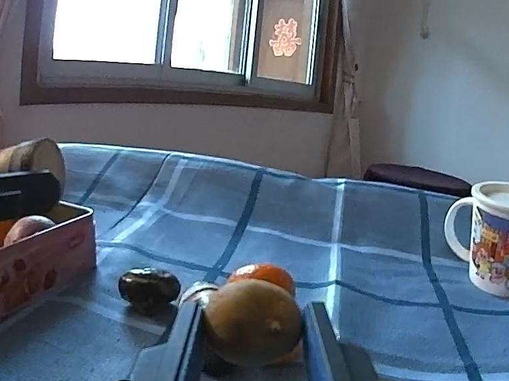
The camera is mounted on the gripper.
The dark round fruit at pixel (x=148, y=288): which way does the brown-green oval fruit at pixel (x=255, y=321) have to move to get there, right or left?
Left

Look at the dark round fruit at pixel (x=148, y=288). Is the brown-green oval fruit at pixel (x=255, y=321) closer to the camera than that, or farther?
Closer

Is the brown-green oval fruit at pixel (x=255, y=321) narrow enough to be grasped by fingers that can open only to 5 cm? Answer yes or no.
Yes

